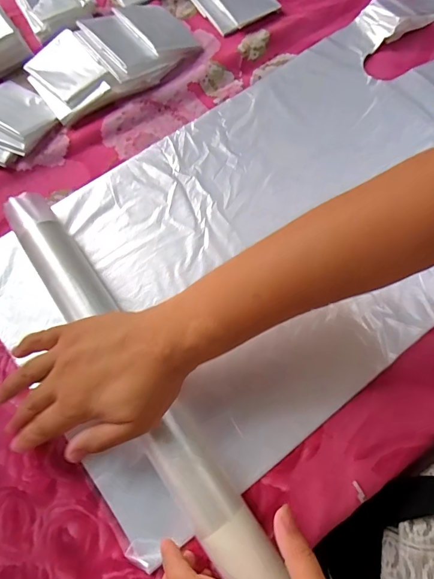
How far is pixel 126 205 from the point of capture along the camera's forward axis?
36.7 cm

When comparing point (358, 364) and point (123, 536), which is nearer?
point (123, 536)

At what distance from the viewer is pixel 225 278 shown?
24.2 centimetres

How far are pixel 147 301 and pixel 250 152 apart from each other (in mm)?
185

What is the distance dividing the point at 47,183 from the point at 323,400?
1.075 ft

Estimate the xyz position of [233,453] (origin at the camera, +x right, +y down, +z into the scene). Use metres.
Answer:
(0.013, 0.129, 0.298)

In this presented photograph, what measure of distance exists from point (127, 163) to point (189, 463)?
11.00 inches

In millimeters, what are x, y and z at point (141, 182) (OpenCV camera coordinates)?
(-74, -105, 373)

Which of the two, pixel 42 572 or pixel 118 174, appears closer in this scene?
pixel 42 572

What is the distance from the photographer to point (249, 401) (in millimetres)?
309

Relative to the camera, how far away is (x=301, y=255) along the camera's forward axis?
8.88 inches

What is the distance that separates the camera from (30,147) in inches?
14.69

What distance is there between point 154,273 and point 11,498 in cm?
20.7

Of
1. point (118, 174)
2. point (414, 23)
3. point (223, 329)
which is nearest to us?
point (223, 329)

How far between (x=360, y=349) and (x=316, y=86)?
28.5cm

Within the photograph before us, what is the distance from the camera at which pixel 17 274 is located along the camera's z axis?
0.338 metres

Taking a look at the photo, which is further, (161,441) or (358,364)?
(358,364)

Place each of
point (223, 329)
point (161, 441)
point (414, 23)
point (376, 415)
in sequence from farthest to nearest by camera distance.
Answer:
point (414, 23)
point (376, 415)
point (161, 441)
point (223, 329)

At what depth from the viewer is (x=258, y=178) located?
14.77 inches

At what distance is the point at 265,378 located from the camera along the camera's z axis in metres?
0.314

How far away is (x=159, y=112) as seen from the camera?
1.309 ft

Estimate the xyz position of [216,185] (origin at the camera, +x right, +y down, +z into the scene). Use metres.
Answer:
(0.000, -0.102, 0.370)

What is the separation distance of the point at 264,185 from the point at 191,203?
7.4cm
